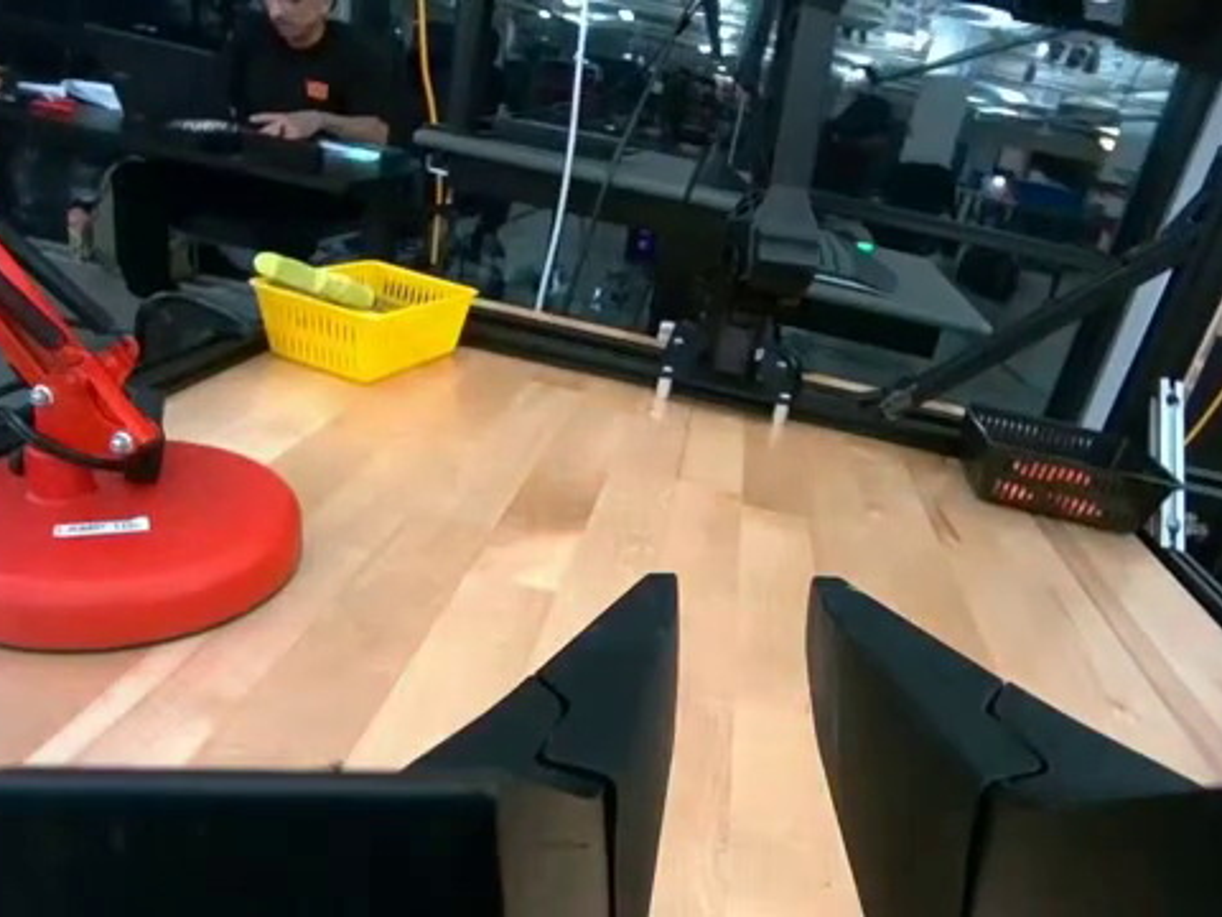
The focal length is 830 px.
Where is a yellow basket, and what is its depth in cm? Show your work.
Position in the image: (362, 345)
Opposite edges: (266, 322), (464, 322)
Span in pixels = 464 - 266 = 198 px
Real span ~ 15.8 cm
Distance from the camera = focal length * real span / span in pixels = 830 * 15.8 / 198 = 66.2 cm
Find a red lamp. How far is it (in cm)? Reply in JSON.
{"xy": [98, 548], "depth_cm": 33.2}
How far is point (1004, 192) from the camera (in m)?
3.58
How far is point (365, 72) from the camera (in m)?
2.66
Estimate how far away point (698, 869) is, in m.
0.28
